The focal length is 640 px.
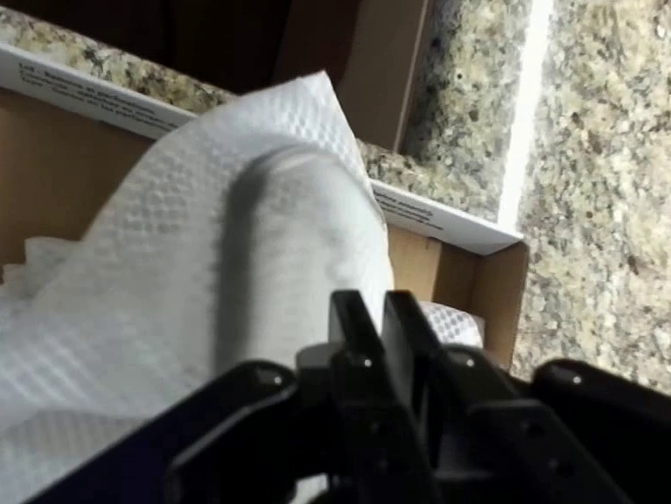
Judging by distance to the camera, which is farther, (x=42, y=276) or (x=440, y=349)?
(x=42, y=276)

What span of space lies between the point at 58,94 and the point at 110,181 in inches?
1.91

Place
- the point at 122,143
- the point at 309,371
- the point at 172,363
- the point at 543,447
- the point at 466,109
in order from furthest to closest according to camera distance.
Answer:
1. the point at 466,109
2. the point at 122,143
3. the point at 172,363
4. the point at 309,371
5. the point at 543,447

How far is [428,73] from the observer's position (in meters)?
0.418

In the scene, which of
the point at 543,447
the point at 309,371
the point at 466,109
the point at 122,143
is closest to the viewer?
the point at 543,447

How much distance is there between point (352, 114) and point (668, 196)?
0.228 metres

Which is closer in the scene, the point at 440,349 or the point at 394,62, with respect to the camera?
the point at 440,349

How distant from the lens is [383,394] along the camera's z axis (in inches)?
4.55

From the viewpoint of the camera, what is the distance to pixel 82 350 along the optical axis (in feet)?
0.705

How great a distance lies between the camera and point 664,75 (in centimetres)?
48.9

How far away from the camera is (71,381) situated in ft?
0.702

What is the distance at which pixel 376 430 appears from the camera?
0.323 feet

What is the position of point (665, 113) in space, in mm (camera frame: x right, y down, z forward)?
(229, -97, 483)

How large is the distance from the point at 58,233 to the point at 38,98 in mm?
69

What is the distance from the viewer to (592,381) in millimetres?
123

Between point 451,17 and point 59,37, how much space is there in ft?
0.802

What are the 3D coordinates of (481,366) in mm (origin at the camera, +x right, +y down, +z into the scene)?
(28, 23, 130)

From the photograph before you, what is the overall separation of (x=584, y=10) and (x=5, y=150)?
391 millimetres

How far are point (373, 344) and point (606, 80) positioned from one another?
0.399 m

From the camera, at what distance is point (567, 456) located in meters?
0.095

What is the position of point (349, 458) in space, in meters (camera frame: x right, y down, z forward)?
(0.002, 0.029, 0.091)

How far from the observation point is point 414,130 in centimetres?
40.5
